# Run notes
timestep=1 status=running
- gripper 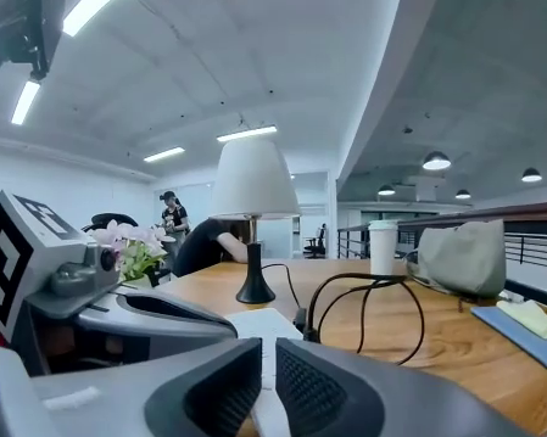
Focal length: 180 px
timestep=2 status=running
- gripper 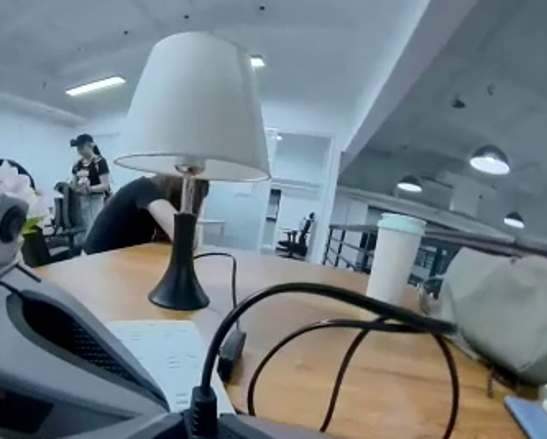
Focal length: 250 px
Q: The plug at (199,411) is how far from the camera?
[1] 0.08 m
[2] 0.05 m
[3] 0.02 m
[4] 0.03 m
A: [1] 0.08 m
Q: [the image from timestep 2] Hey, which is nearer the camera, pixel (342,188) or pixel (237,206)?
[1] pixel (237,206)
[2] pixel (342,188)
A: [1] pixel (237,206)
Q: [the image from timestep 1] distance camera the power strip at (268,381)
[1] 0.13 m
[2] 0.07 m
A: [1] 0.13 m
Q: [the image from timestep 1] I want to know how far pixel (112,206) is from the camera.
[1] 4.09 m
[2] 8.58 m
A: [1] 4.09 m
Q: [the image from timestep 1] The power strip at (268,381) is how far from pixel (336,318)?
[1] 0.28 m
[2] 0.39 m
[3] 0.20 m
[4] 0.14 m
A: [3] 0.20 m
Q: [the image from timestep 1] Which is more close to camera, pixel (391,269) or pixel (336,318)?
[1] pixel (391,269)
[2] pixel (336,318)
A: [2] pixel (336,318)
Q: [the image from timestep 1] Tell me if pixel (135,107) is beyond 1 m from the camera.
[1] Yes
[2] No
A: [1] Yes
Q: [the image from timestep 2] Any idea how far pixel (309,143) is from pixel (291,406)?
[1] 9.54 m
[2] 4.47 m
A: [2] 4.47 m
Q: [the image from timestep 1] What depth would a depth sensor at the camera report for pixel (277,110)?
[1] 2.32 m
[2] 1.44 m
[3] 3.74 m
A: [3] 3.74 m
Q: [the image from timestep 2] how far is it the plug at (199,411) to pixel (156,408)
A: 0.02 m.
